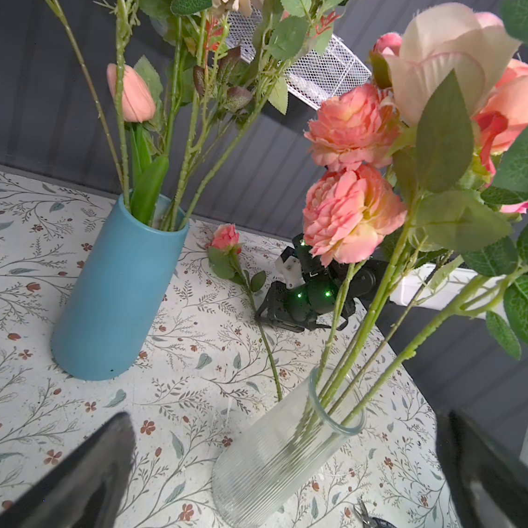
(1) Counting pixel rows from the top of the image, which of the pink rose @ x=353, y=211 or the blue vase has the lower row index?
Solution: the pink rose
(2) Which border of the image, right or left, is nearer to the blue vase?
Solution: left
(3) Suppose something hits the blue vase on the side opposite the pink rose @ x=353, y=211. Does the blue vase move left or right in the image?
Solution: right
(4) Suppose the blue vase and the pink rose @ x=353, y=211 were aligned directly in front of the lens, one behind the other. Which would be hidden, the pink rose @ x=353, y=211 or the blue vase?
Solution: the blue vase
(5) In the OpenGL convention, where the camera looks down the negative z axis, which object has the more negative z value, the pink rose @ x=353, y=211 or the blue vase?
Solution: the blue vase
